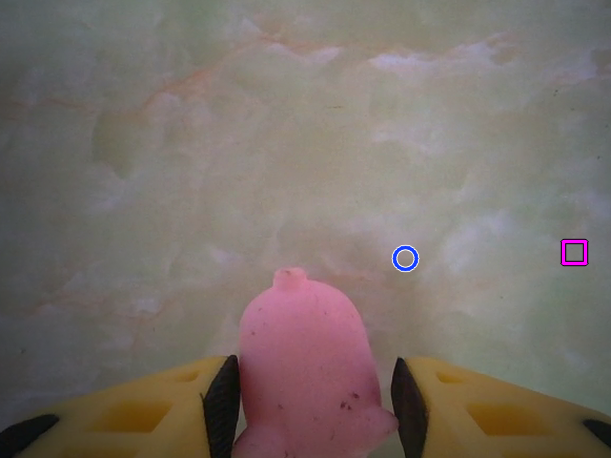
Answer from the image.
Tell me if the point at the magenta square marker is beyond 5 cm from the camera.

yes

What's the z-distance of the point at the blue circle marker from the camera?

It's roughly 11 cm from the lens.

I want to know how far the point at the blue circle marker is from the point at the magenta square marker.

About 5 cm, straight-line.

